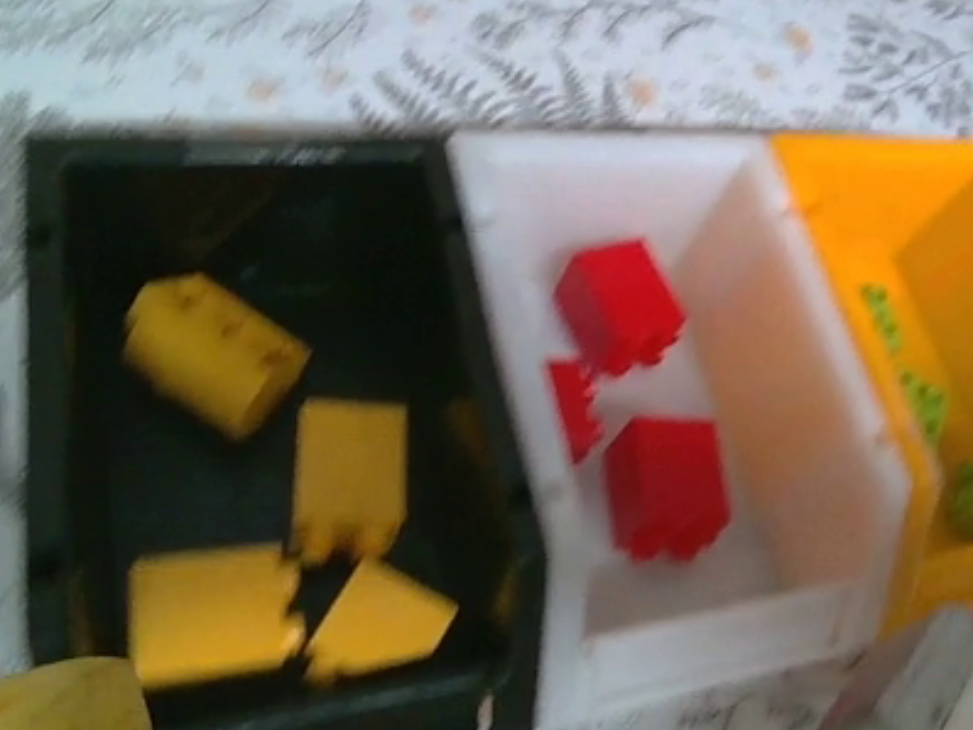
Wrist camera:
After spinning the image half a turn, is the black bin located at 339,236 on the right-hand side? Yes.
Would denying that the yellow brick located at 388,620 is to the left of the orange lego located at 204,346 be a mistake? No.
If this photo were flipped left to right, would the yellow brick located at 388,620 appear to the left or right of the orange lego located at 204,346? Left.
